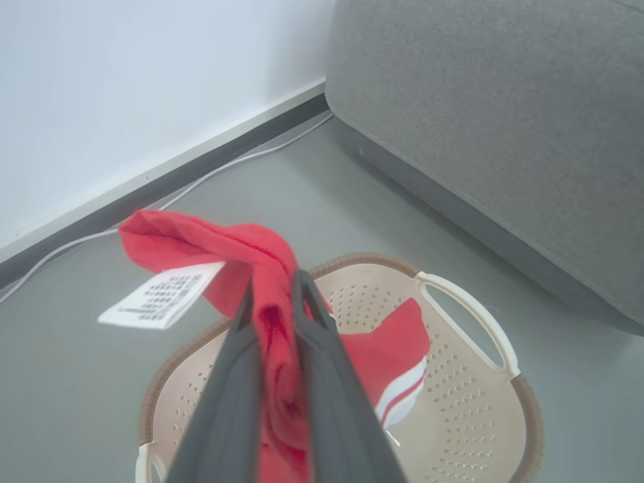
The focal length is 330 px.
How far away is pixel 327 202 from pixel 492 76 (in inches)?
12.04

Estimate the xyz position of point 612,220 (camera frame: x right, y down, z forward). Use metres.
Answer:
(0.258, -0.019, 0.305)

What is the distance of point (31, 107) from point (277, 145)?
39.8cm

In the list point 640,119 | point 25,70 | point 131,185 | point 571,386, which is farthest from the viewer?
point 131,185

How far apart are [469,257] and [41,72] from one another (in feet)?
2.02

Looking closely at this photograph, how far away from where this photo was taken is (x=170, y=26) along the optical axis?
413 millimetres

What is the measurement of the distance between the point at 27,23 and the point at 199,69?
21.5 centimetres

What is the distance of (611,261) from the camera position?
1.060 ft

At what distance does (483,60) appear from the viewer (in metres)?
0.32

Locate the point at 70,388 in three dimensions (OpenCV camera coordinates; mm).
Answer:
(-334, 197, 387)

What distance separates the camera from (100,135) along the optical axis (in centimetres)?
43.9

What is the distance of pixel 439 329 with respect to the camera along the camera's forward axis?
32.7cm

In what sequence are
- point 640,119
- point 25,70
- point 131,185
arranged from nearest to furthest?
point 640,119, point 25,70, point 131,185

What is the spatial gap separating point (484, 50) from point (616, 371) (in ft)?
1.38

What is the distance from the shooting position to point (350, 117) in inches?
19.82

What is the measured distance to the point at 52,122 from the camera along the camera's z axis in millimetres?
386

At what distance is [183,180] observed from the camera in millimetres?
578

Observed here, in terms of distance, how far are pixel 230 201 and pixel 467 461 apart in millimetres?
488

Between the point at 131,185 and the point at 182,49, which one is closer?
the point at 182,49

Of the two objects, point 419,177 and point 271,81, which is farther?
point 271,81

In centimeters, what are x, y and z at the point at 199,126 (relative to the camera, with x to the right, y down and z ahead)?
(-20.8, -19.7, 54.5)

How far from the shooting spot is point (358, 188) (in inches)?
23.38

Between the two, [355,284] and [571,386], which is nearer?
[355,284]
